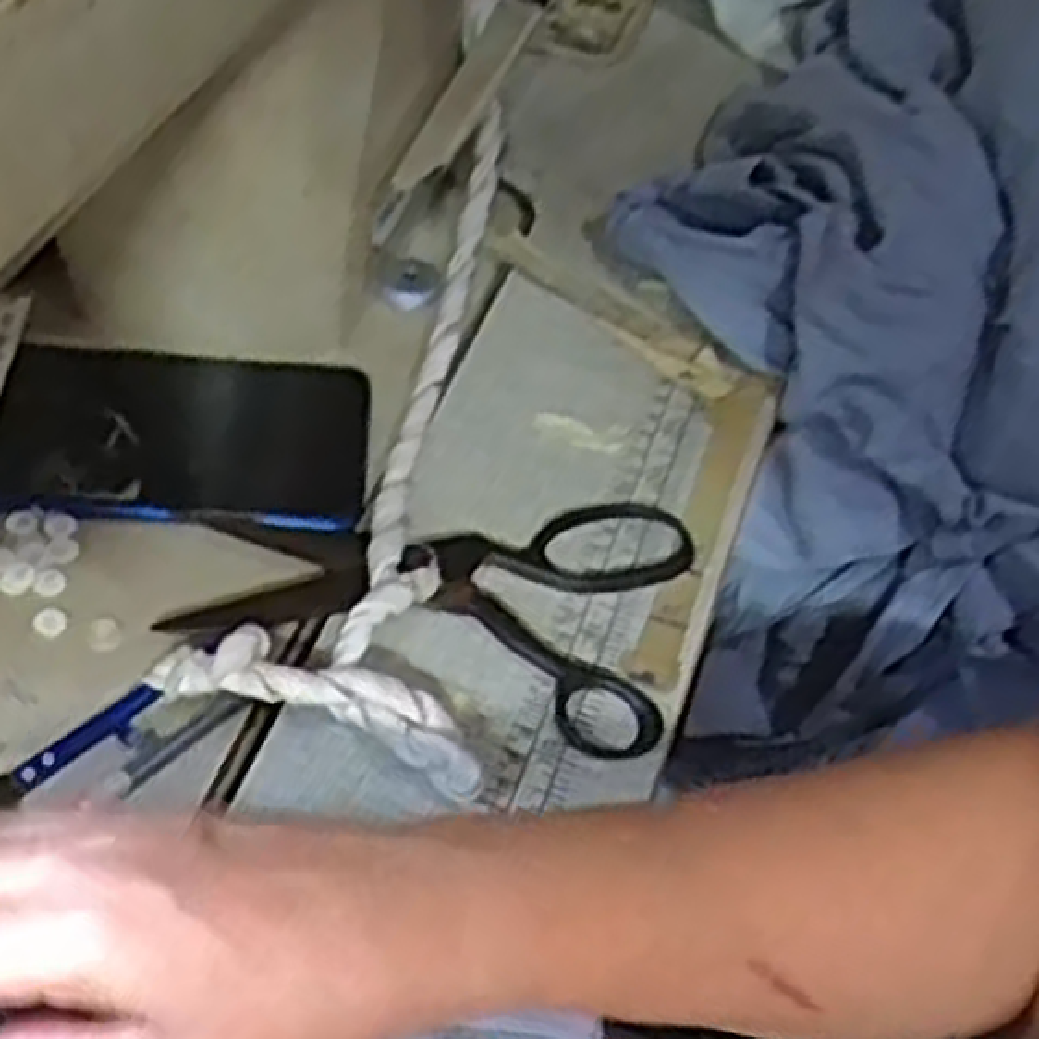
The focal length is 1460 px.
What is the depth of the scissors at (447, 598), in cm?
46.3
